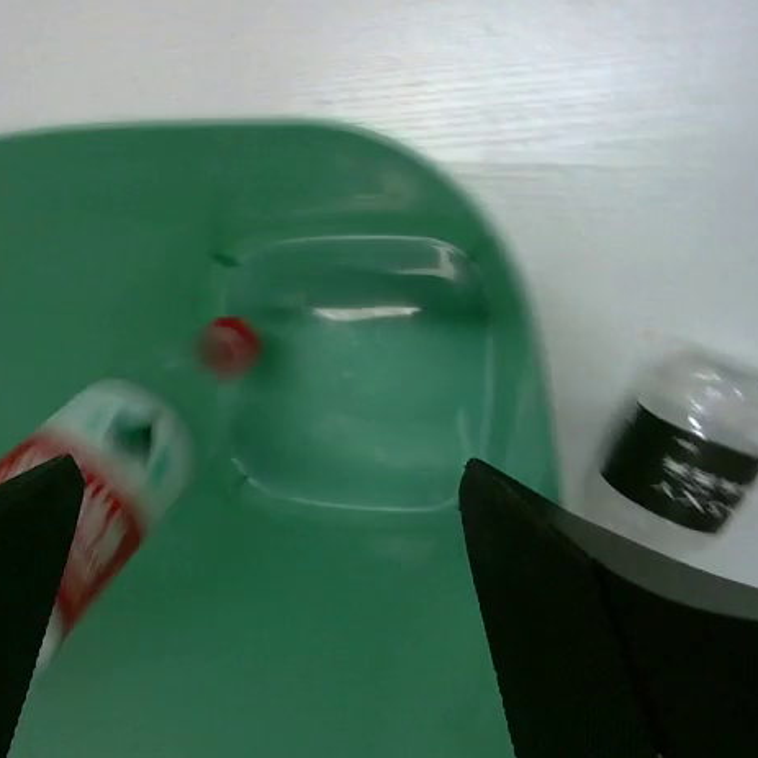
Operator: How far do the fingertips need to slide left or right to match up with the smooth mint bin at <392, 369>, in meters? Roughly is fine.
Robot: 0.06 to the right
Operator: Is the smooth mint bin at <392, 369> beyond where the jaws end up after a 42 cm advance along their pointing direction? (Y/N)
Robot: N
